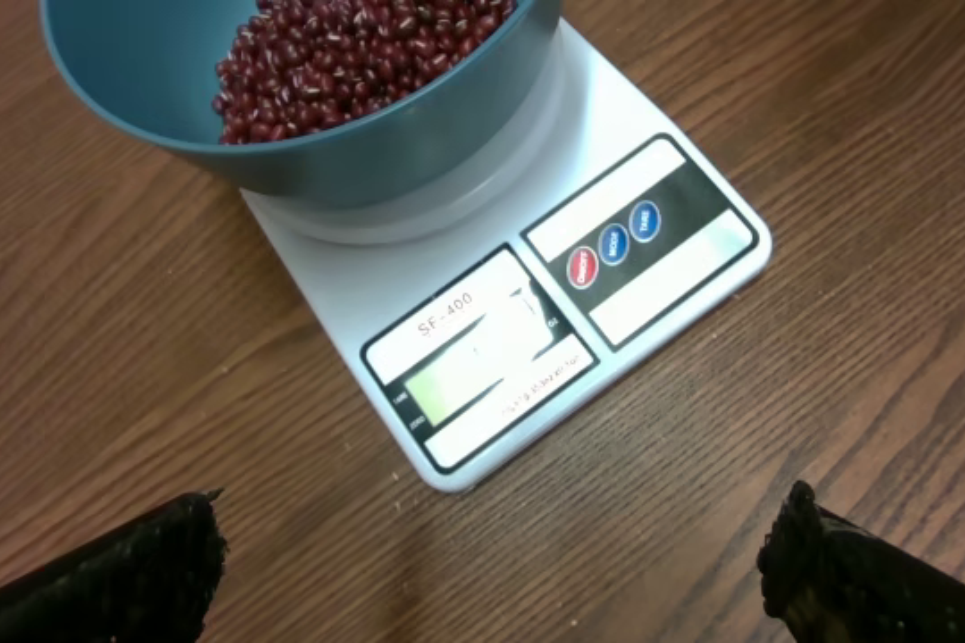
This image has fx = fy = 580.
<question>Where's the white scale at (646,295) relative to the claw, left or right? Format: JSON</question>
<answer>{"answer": "right"}</answer>
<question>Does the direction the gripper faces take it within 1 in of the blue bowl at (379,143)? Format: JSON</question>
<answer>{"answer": false}</answer>
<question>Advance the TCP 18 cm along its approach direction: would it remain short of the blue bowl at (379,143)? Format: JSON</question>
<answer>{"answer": false}</answer>
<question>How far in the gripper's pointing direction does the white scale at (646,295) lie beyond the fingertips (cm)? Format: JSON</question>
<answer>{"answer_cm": 11.8}</answer>
